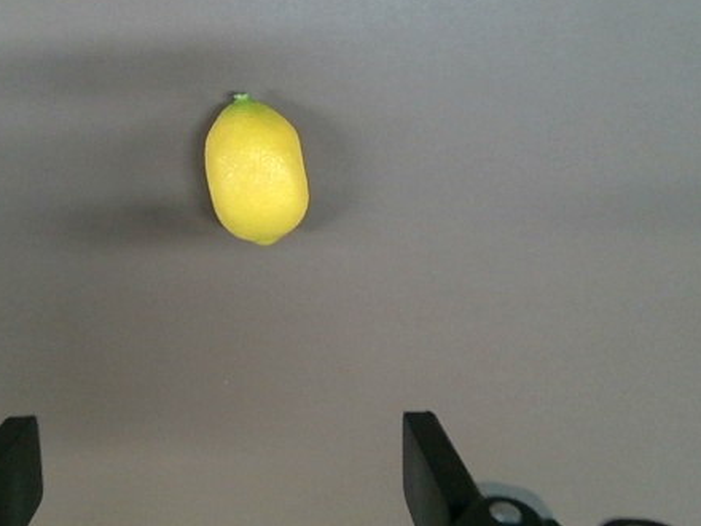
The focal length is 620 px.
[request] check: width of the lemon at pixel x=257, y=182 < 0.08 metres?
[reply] Yes.
